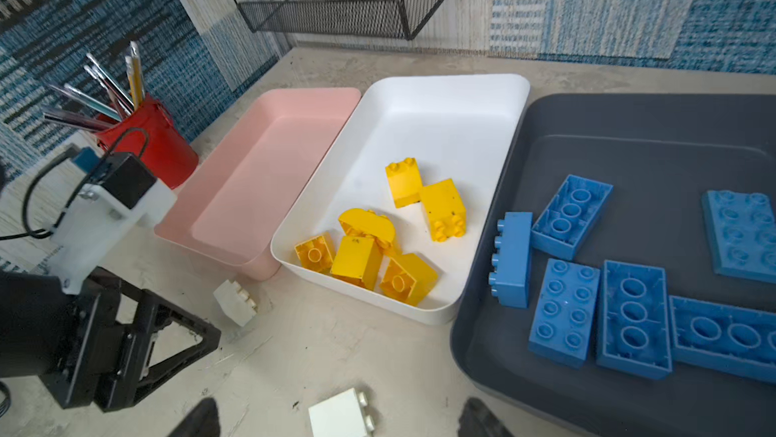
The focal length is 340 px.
Question: Swiping the yellow lego at (443, 205) toward the gripper: right or left, from the camera's view?
Answer: left

Question: Which way should I slide the crop box to centre the dark grey tray at (736, 432), right or left?
Answer: right

